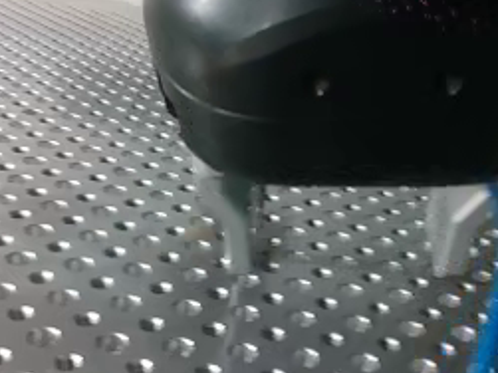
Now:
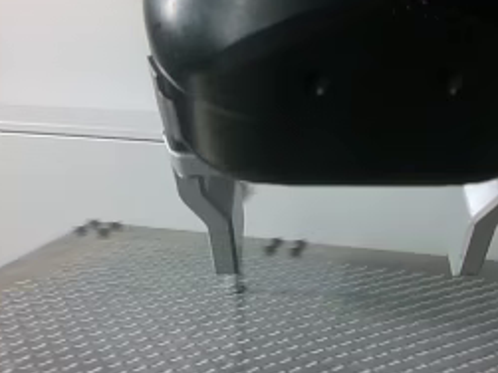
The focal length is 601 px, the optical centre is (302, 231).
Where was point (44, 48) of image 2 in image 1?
out of view
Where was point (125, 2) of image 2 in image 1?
out of view
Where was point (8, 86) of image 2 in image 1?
out of view
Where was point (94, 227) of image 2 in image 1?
out of view
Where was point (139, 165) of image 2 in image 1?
out of view
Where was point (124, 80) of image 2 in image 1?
out of view
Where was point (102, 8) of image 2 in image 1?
out of view
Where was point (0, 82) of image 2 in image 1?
out of view
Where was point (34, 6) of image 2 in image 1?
out of view
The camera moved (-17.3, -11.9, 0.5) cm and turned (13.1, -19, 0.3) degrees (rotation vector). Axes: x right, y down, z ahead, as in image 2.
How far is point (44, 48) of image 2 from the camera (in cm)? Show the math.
Same point in image 1: out of view, so can't triangulate
Depth: about 149.3 cm
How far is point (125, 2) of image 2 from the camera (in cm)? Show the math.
Same point in image 1: out of view, so can't triangulate
Depth: about 140.1 cm
